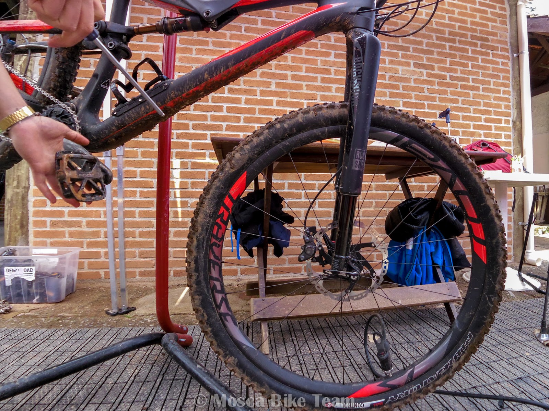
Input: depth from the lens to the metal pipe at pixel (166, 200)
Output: 0.847 m.
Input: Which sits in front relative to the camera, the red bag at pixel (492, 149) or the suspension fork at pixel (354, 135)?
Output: The suspension fork.
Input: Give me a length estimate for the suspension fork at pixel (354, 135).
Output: 0.559 m.
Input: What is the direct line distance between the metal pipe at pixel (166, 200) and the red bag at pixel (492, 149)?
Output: 1.594 m.
